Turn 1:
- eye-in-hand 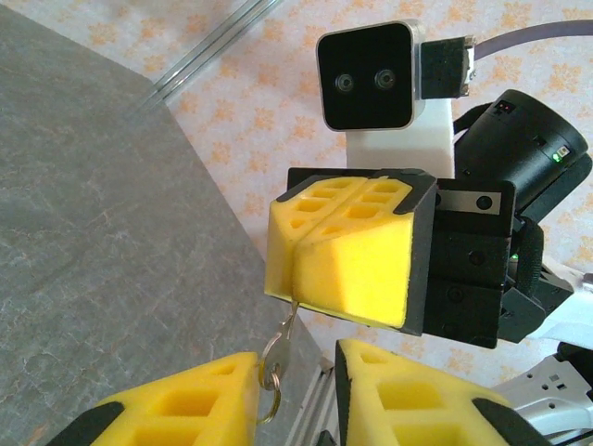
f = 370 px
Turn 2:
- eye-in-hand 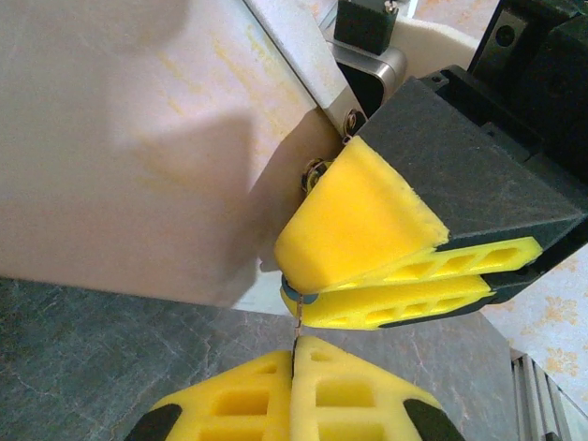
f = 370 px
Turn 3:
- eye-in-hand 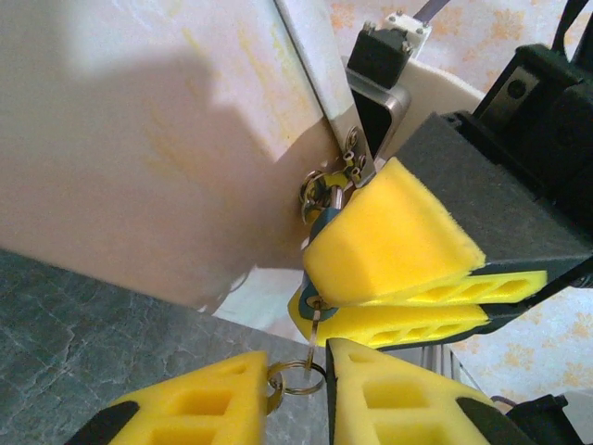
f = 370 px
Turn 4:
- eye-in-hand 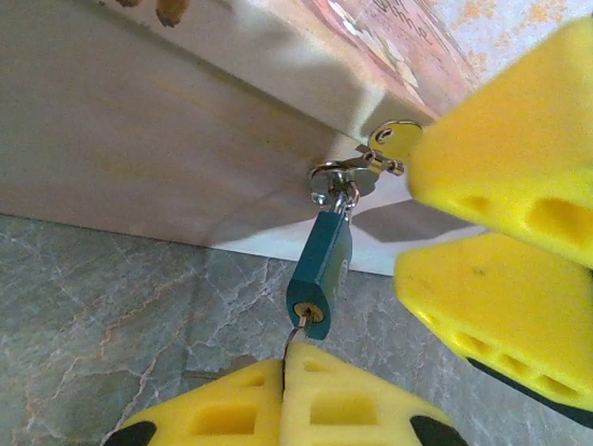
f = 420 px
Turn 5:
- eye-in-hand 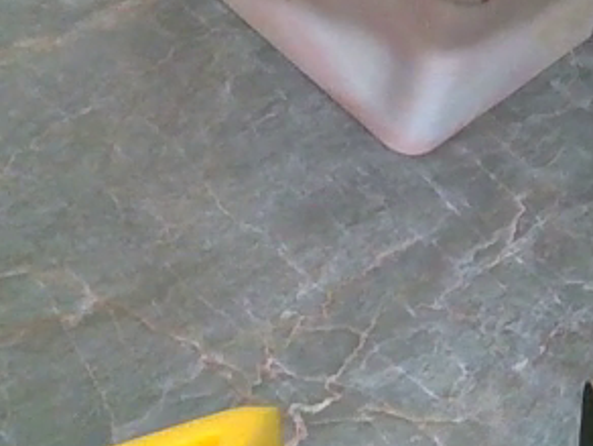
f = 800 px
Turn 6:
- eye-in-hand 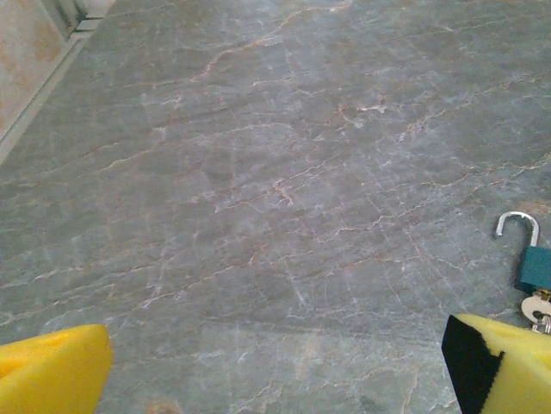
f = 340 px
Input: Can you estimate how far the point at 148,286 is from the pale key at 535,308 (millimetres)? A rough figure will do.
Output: About 206 millimeters.
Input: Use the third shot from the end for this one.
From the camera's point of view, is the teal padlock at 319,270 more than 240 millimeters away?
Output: No.
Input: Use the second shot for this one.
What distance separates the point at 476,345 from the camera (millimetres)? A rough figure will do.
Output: About 540 millimeters.
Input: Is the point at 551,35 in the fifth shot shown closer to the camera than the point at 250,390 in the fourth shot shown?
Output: No.
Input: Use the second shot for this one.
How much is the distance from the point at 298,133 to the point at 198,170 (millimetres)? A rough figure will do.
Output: About 35 millimeters.
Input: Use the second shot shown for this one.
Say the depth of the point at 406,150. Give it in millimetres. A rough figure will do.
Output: About 93 millimeters.
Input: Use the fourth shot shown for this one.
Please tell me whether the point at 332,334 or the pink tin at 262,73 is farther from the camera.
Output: The point at 332,334.
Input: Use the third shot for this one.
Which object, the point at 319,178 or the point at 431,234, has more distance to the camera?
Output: The point at 319,178.
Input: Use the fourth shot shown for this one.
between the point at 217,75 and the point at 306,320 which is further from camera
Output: The point at 306,320.
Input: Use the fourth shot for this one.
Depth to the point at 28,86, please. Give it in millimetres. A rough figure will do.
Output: About 74 millimeters.
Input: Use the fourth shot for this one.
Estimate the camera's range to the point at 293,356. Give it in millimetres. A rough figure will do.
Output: About 88 millimeters.
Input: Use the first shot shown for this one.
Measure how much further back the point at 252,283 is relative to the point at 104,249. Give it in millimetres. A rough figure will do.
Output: About 258 millimeters.
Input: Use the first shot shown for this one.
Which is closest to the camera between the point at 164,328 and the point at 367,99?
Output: The point at 367,99.
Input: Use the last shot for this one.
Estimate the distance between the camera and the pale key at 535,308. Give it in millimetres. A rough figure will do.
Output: About 168 millimeters.
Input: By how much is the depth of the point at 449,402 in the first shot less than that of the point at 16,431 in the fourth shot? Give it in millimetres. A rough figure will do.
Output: 27 millimeters.
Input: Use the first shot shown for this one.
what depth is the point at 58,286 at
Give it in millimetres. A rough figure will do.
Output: About 322 millimeters.
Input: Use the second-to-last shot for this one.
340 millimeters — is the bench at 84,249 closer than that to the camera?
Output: Yes.
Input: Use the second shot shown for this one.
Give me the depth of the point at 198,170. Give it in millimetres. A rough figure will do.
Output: About 87 millimeters.
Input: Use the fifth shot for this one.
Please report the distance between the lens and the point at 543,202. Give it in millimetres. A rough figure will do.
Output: About 270 millimeters.
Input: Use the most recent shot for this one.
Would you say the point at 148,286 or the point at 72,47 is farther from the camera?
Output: The point at 72,47.
